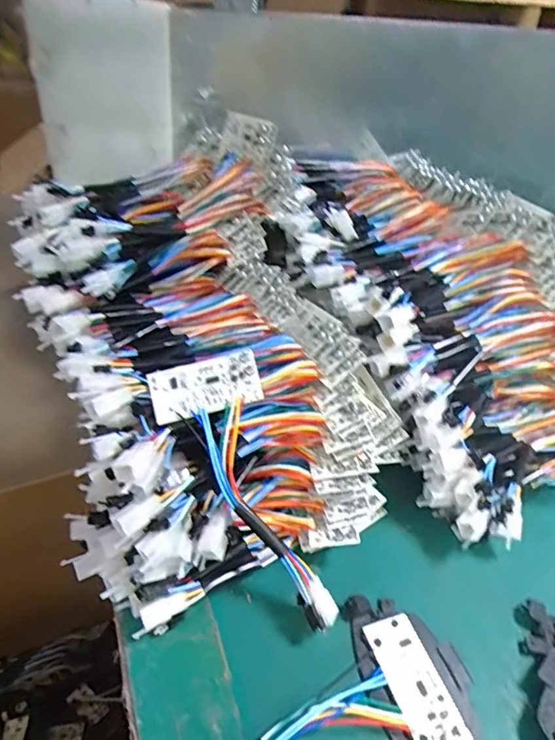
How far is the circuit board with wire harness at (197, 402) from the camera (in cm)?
36.6
